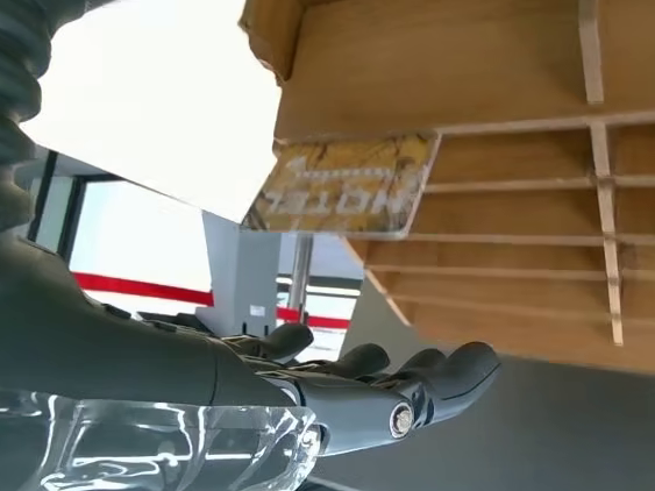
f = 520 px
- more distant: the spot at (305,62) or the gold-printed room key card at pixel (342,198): spot at (305,62)
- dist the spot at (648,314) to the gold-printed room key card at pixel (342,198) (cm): 13.1
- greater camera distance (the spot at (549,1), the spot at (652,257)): spot at (652,257)
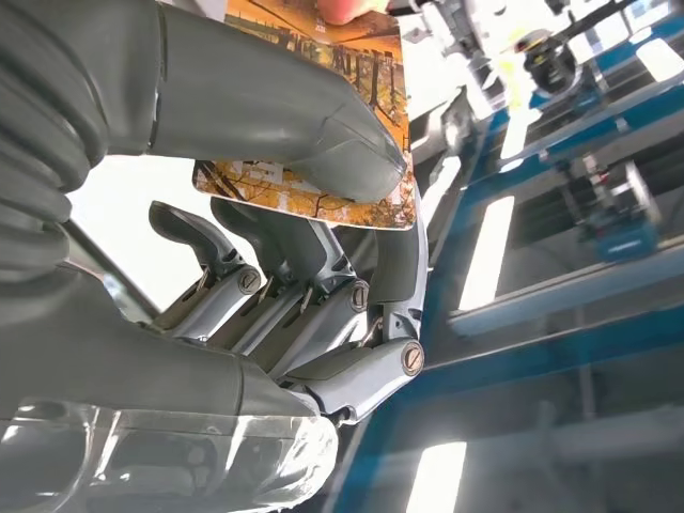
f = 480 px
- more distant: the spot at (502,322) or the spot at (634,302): spot at (502,322)
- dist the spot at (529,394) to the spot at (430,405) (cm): 54.5
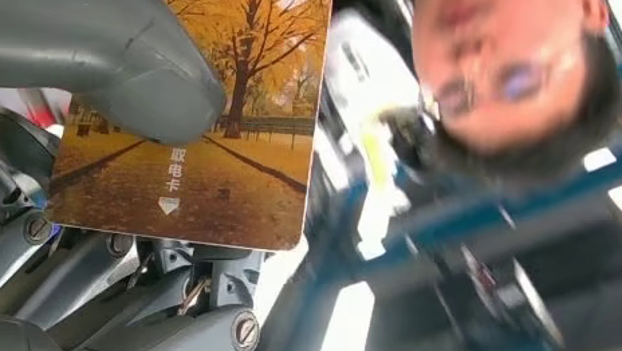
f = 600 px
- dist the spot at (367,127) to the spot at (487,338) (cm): 90.1
